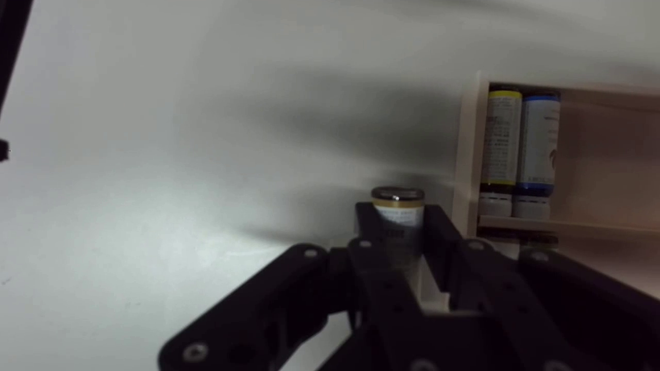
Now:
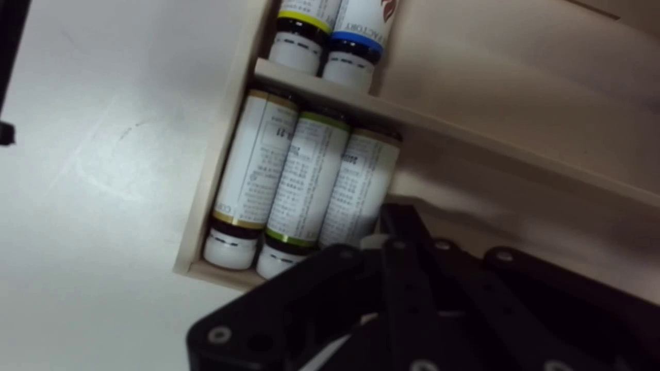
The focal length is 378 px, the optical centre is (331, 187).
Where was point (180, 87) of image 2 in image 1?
hidden
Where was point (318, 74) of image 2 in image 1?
[512, 214]
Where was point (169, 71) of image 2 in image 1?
hidden
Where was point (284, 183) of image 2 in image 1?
hidden
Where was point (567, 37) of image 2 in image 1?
out of view
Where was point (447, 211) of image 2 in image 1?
hidden
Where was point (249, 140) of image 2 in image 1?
hidden
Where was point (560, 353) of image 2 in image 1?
on the gripper
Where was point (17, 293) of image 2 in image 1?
out of view
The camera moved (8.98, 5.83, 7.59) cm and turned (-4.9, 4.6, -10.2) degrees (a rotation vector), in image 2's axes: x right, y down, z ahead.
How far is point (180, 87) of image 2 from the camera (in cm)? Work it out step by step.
Match in image 1: hidden, so can't triangulate
Depth by eye ≈ 17.1 cm
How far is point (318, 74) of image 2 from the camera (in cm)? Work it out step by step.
Match in image 1: (512, 214)
Lens distortion: small
Without the rotation = (512, 214) rotated by (4.9, -4.6, 10.2) degrees = (471, 209)
Parallax in x = 471 - 318 = 153 px
Pixels from centre = 471 - 331 = 140 px
Depth = (focal length · move right - pixels from centre · move ahead) / parallax = (378 · 8.98 - 140 · 7.59) / 153 = (3394.44 - 1062.6) / 153 = 2331.84 / 153 = 15.2 cm
